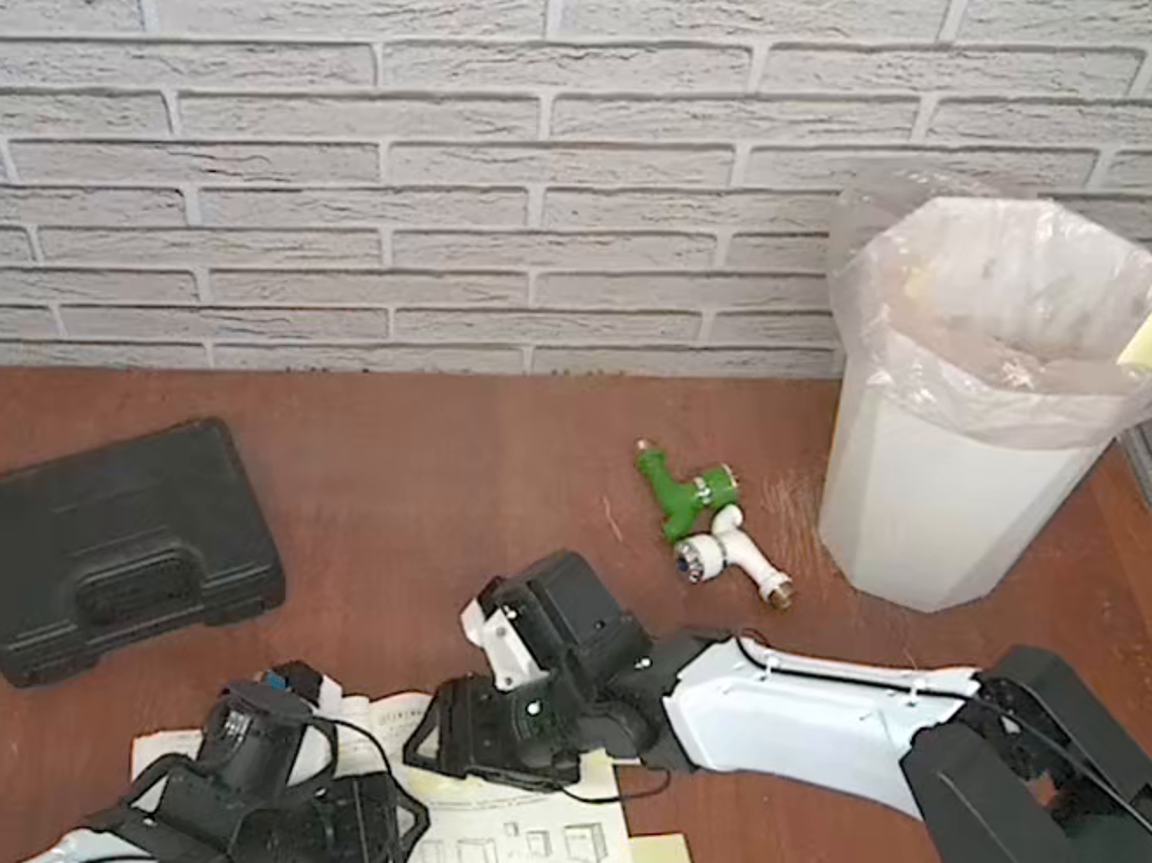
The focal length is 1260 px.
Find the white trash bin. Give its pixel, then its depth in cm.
(966, 404), 84.5 cm
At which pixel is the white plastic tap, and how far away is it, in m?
(700, 557), 1.052 m
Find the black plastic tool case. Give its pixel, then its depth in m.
(77, 555), 1.023 m
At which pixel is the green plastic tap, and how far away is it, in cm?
(686, 507), 111.3 cm
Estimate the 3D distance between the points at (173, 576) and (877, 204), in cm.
62.5
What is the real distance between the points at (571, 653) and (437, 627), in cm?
30.2
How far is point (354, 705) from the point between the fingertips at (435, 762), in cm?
8.4
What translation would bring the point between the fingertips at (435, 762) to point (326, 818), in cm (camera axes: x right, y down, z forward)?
-6.8, 0.9, -13.2
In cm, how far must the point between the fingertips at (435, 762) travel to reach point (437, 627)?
14.9
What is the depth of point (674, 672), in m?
0.71
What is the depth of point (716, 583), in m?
1.08
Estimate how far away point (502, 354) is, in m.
1.25
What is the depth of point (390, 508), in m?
1.13
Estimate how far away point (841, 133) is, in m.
1.06
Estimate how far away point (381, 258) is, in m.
1.16
